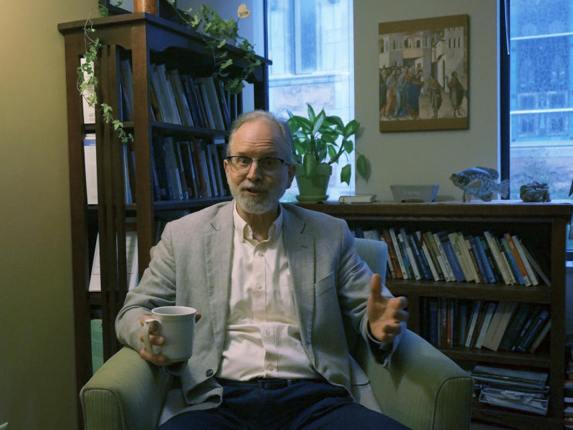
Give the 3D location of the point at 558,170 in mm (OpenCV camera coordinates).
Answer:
(1407, -228, 2956)

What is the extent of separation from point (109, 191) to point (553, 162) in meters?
2.20

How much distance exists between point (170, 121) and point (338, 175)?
1178 mm

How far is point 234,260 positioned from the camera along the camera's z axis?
1776mm

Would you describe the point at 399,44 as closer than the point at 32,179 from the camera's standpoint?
No

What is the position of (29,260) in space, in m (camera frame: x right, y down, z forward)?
(-0.97, 0.17, 2.17)

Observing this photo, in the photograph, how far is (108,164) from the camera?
7.40ft

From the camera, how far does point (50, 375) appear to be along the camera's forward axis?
2303mm

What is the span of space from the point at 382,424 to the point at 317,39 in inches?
98.8

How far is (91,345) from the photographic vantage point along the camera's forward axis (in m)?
2.37

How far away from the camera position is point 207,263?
1740mm

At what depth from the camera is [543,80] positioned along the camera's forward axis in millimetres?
2964

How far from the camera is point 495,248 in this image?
2566 millimetres

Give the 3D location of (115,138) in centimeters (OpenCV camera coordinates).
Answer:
(-67, -30, 225)

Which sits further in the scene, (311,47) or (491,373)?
(311,47)

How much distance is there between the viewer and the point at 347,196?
9.29 feet

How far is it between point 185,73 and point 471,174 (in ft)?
4.99

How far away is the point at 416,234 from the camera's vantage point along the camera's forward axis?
2.71 meters

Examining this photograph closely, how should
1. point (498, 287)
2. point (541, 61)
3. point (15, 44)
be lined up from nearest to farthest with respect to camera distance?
point (15, 44)
point (498, 287)
point (541, 61)

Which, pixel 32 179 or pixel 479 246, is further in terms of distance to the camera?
pixel 479 246

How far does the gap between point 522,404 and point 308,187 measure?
4.58 feet

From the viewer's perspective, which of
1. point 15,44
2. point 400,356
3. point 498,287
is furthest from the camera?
point 498,287

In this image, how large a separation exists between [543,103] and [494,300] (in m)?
1.12
